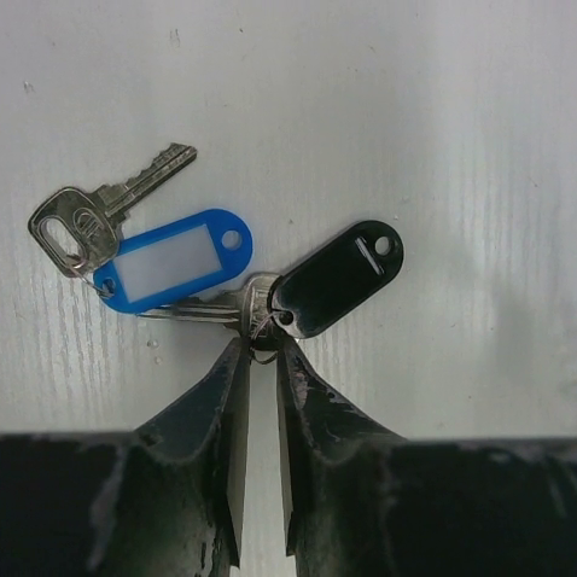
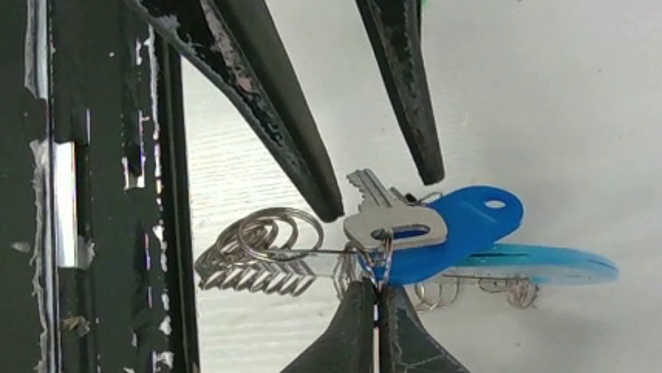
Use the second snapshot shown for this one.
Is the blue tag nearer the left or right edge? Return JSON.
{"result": "right"}
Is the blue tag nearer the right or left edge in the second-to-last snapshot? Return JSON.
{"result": "left"}
